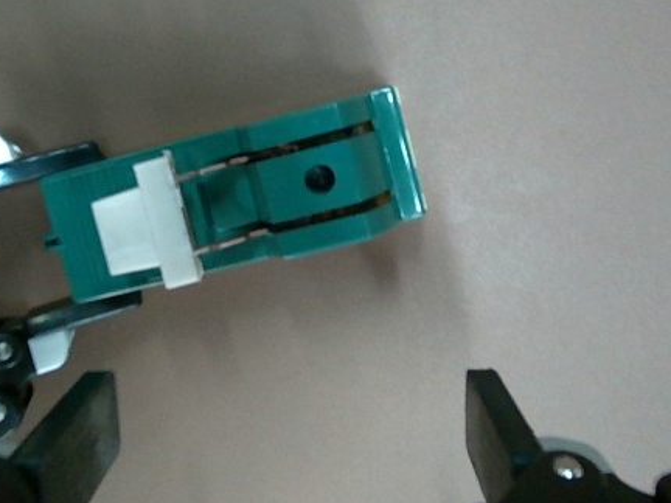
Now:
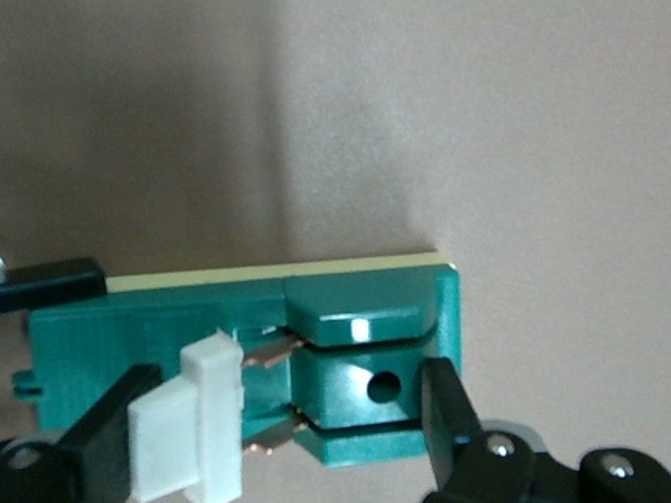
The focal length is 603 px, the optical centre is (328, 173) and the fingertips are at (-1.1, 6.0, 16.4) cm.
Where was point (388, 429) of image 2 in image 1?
[333, 217]
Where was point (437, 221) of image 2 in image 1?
[385, 56]
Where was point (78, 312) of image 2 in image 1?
[76, 171]
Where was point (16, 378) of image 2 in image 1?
[44, 236]
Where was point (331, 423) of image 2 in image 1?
[279, 217]
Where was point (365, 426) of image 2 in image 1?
[311, 216]
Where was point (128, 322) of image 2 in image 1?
[114, 172]
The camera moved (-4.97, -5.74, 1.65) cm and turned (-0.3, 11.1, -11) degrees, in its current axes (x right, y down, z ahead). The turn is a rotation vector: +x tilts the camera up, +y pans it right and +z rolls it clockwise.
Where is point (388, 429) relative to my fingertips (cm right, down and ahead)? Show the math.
Same point in image 1: (333, 217)
Lens distortion: small
With the camera's turn undone = (333, 217) rotated by (0.3, -11.1, 11) degrees = (207, 203)
Parallax in y = 203 - 429 = -226 px
Pixels from centre = 203 - 173 = 30 px
Depth = (focal length · move down - pixels from centre · move ahead) / parallax = (603 · (-5.74) - 30 · 1.65) / (-226) = (-3461.22 - 49.5) / (-226) = -3510.72 / (-226) = 15.5 cm
Right of the camera = (x - centre x) · depth / focal length = (388 - 328) · 15.5 / 603 = 1.5 cm
Down from the camera = (y - centre y) · depth / focal length = (429 - 173) · 15.5 / 603 = 6.6 cm
Offset = (right, down, depth) - fingertips = (1.5, 6.6, 15.5) - (-1.1, 6.0, 16.4) = (2.6, 0.6, -0.9) cm
Between the fingers? maybe
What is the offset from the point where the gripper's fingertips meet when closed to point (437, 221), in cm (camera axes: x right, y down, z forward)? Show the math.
Same point in image 1: (385, 56)
Lens distortion: small
With the camera's turn undone = (385, 56) rotated by (0.3, -11.1, 11) degrees = (290, 55)
Parallax in y = 55 - 221 = -166 px
Pixels from centre = 55 - 173 = -118 px
Depth = (focal length · move down - pixels from centre · move ahead) / parallax = (603 · (-5.74) - (-118) · 1.65) / (-166) = (-3461.22 - (-194.7)) / (-166) = -3266.52 / (-166) = 19.7 cm
Right of the camera = (x - centre x) · depth / focal length = (437 - 328) · 19.7 / 603 = 3.6 cm
Down from the camera = (y - centre y) · depth / focal length = (221 - 173) · 19.7 / 603 = 1.6 cm
Offset = (right, down, depth) - fingertips = (3.6, 1.6, 19.7) - (-1.1, 6.0, 16.4) = (4.7, -4.4, 3.3) cm
Between the fingers? no
